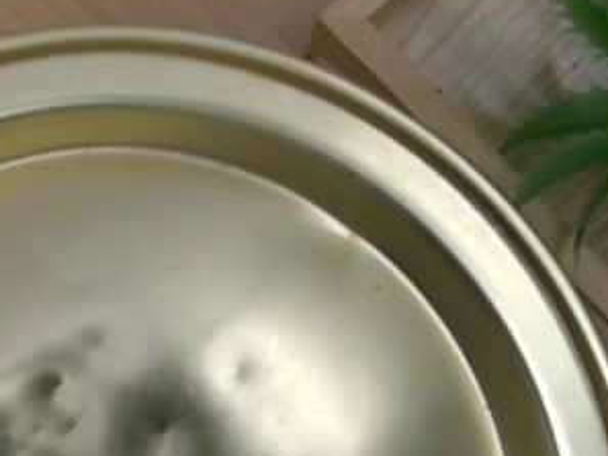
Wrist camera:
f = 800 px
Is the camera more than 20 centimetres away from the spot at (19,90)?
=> nope
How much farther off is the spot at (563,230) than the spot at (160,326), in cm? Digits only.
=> 5.2
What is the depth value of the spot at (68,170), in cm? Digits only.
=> 13.7
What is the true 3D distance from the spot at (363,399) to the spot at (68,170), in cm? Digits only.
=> 6.5
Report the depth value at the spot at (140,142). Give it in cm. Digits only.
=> 13.8
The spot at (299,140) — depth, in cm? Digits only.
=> 13.6
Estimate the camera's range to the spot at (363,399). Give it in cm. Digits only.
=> 13.6
